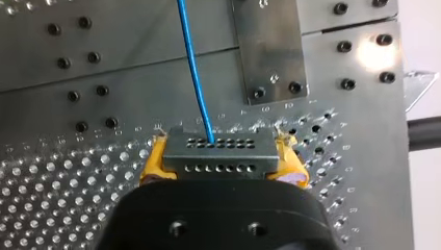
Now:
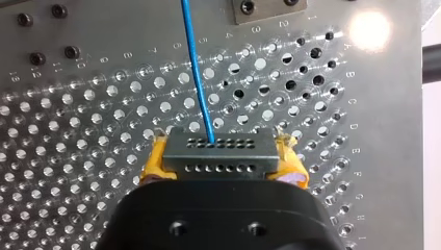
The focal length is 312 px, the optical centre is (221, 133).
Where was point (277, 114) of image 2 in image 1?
hidden
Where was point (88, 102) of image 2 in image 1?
[123, 162]
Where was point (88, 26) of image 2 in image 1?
[126, 102]
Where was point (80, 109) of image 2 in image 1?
[115, 168]
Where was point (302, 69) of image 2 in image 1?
[304, 141]
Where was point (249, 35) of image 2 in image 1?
[259, 114]
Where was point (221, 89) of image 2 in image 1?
hidden
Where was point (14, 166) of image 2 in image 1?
[54, 212]
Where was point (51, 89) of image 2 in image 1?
[91, 150]
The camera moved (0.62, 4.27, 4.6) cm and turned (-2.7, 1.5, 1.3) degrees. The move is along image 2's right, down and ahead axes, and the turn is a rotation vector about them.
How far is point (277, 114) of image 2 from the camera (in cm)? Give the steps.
Match in image 1: hidden, so can't triangulate
Depth by eye ≈ 25.8 cm
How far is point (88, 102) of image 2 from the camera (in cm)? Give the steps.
Match in image 1: (123, 162)
Lens distortion: small
With the camera's turn undone = (123, 162) rotated by (2.7, -1.5, -1.3) degrees = (115, 150)
Parallax in y = 150 − 102 = 48 px
Pixels from centre = 150 − 133 = 17 px
Depth = (focal length × move down − pixels from centre × move ahead) / parallax = (312 × 4.27 − 17 × 4.6) / 48 = (1332.24 − 78.2) / 48 = 1254.04 / 48 = 26.1 cm
